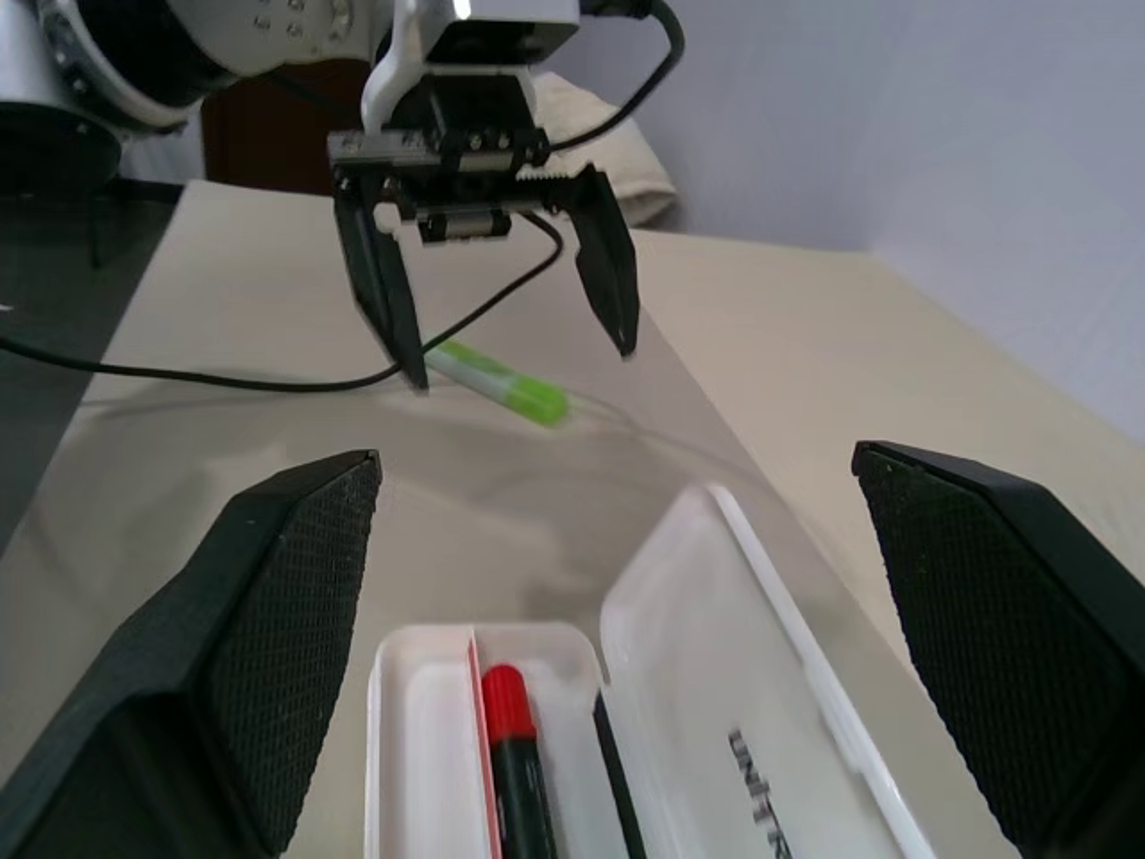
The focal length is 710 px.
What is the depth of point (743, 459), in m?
0.46
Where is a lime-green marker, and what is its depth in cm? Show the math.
Pixel: (500, 382)
Edge pixels: (436, 349), (566, 414)
Size in the image = √((566 - 436)² + (414 - 349)²) = 145 px
True size ≈ 9.8 cm
Depth = focal length · true size / size in the image = 710 · 9.8 / 145 = 48.0 cm
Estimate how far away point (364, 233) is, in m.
0.23
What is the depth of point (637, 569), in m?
0.28
